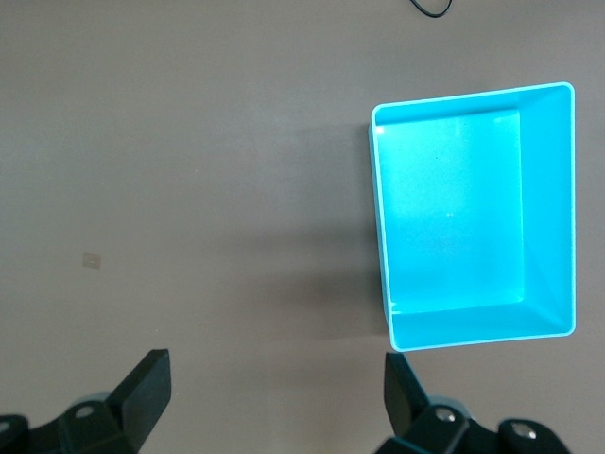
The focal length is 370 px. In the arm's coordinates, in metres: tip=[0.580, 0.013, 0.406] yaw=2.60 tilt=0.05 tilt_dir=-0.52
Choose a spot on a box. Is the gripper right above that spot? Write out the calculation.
Box: pixel (378, 218)
Going straight down, the gripper lands at: (307, 236)
Offset right in the picture: about 0.095 m
Offset up in the picture: about 0.035 m
Picture right, in the arm's axes = (cos(yaw), sin(yaw)) = (cos(2.60), sin(2.60)) = (-0.857, 0.516)
Picture up, in the arm's axes = (-sin(yaw), cos(yaw)) = (-0.516, -0.857)
Move = offset right * picture right + offset up * picture up = 0.095 * (-0.857, 0.516) + 0.035 * (-0.516, -0.857) = (-0.099, 0.019) m
Target = tip + move = (0.580, 0.013) + (-0.099, 0.019) = (0.481, 0.032) m
Length of the move = sqrt((-0.099)^2 + 0.019^2) = 0.101 m
Lined up (within 0.02 m)? 0.101 >= 0.02, so no
